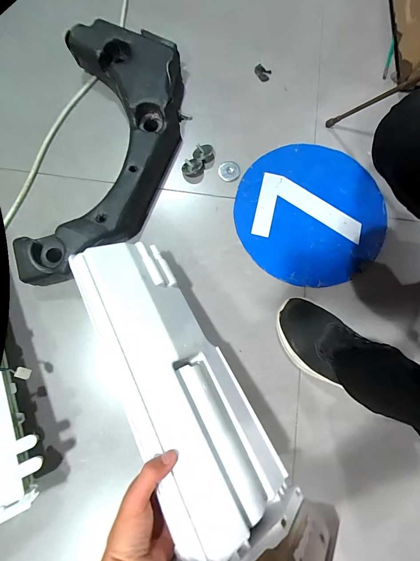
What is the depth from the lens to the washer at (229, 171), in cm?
55.9
